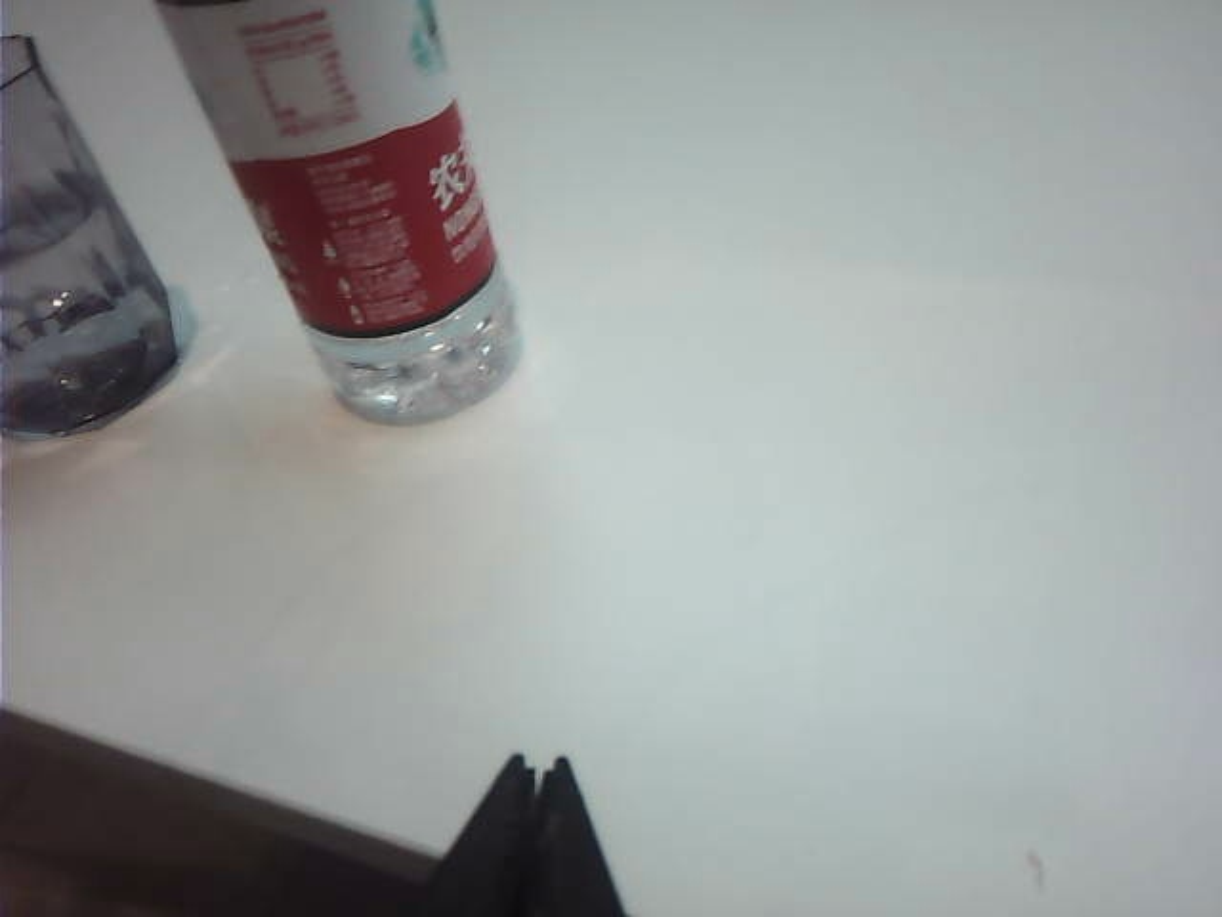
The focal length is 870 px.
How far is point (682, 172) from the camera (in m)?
0.361
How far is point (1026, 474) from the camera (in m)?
0.226
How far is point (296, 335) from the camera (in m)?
0.317
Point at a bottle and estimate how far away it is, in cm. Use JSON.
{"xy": [325, 94], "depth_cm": 17.7}
